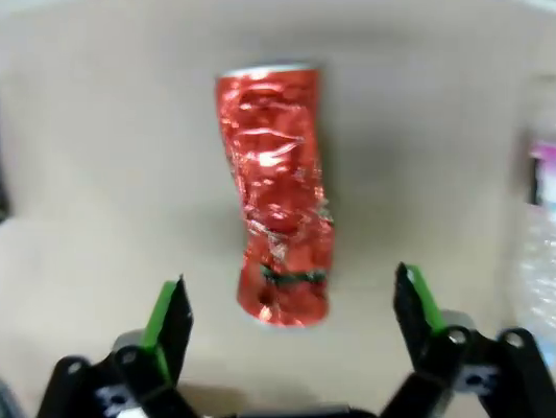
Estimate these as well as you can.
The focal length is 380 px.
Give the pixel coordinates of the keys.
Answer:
Not in this picture
